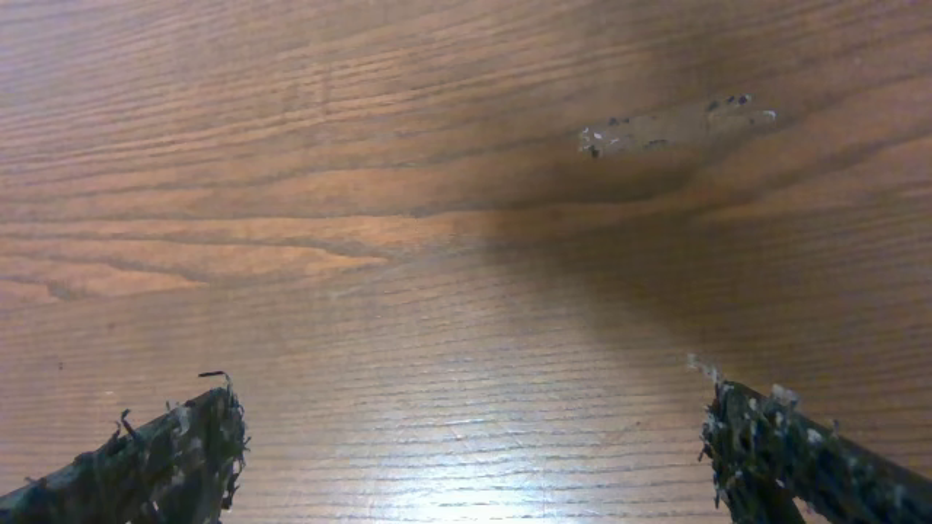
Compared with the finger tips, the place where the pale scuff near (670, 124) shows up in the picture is higher.
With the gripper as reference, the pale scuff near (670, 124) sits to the right.
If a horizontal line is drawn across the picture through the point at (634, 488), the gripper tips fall above it.
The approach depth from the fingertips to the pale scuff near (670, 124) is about 0.144 m.
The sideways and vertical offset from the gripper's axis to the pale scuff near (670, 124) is 0.092 m to the right and 0.039 m up.
